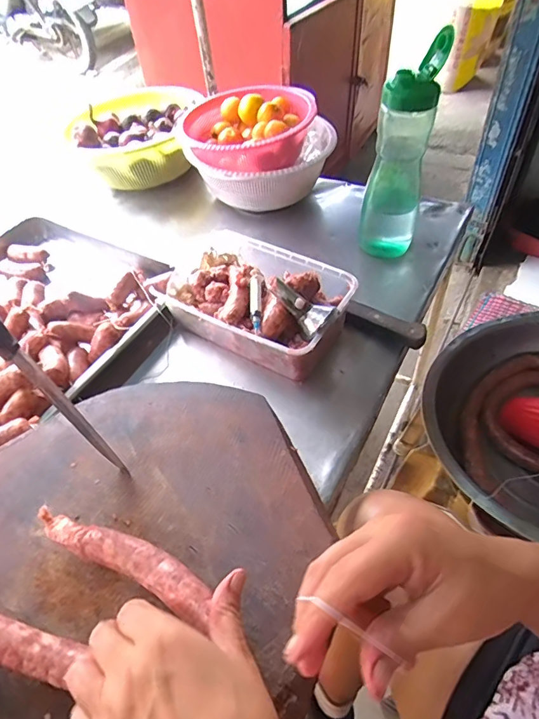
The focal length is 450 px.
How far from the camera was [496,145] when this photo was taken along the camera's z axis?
57.42 inches

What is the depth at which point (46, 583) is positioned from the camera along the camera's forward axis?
0.37m

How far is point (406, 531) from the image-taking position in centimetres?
23.2

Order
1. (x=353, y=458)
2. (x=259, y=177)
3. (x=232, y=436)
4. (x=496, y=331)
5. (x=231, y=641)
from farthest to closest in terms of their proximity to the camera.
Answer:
(x=496, y=331) > (x=259, y=177) > (x=353, y=458) > (x=232, y=436) > (x=231, y=641)

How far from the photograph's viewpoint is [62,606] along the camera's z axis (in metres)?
0.36

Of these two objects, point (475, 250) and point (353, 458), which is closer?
point (353, 458)

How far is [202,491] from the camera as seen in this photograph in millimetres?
413

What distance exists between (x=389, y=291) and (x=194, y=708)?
0.59 meters

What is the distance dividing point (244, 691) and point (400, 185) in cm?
70.3

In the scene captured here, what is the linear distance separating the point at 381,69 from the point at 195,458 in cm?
224.8

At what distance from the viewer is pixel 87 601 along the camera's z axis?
361 mm

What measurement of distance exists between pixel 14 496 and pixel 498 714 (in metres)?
0.47

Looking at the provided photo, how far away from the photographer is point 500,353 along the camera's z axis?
837 millimetres

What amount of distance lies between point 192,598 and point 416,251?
2.031ft

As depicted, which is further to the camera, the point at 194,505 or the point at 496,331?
the point at 496,331

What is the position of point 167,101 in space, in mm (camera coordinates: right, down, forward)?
(-217, -547, 982)

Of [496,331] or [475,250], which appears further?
[475,250]

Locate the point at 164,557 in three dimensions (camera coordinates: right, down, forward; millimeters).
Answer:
(-84, 158, 360)

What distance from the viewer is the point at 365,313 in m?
0.63

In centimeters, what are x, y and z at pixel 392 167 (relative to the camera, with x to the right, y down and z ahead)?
(18.7, -29.2, 69.1)

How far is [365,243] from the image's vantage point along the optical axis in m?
0.74

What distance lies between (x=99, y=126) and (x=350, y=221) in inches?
21.72

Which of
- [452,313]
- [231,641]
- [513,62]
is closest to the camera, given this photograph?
[231,641]
